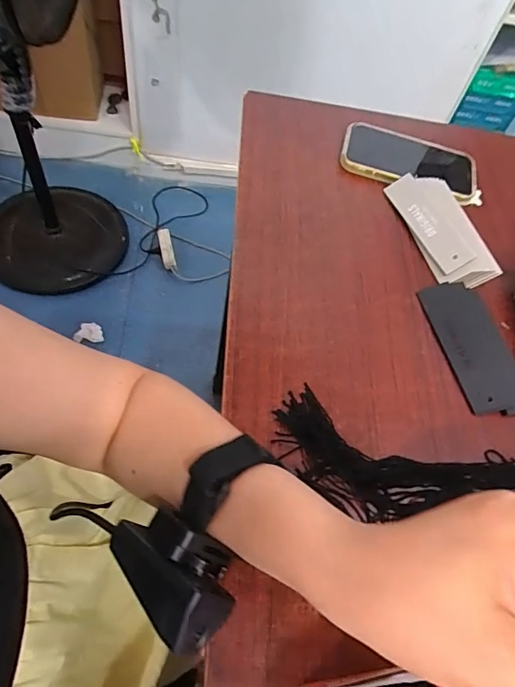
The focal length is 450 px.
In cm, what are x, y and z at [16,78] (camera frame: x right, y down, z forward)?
(-48.7, -53.6, 91.7)

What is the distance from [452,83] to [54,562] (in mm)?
1461

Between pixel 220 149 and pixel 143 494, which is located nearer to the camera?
pixel 143 494

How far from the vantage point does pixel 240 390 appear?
362 mm

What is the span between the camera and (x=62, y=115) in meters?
1.522

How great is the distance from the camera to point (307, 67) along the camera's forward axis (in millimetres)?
1320

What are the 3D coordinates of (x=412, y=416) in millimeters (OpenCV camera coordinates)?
(127, 60, 371)

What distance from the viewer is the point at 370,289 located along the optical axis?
43.2 cm

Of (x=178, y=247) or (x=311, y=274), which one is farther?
(x=178, y=247)

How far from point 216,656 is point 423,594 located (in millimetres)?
176

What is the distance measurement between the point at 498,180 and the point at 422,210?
0.499 ft

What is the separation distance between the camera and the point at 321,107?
572 mm

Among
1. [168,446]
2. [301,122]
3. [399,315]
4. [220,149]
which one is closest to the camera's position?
[168,446]

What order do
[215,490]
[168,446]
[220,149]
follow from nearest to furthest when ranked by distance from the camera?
[215,490], [168,446], [220,149]

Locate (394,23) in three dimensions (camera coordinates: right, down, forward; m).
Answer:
(0.308, -0.721, 1.021)

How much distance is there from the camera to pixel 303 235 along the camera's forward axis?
444 millimetres

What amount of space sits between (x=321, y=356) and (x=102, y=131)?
1434mm

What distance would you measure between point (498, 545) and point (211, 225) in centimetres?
142.7

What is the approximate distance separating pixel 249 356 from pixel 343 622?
235 millimetres

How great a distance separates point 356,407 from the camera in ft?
1.200

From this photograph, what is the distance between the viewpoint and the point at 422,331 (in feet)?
1.389

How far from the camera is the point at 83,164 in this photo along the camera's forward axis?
1.541m
